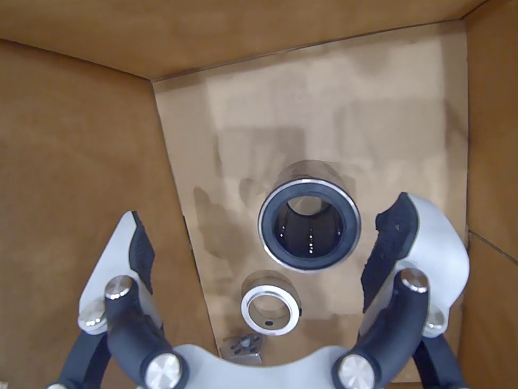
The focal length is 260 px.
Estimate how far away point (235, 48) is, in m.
0.15
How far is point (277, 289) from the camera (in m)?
0.20
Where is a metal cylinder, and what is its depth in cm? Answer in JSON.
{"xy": [310, 219], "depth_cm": 17.9}
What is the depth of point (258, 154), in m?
0.19
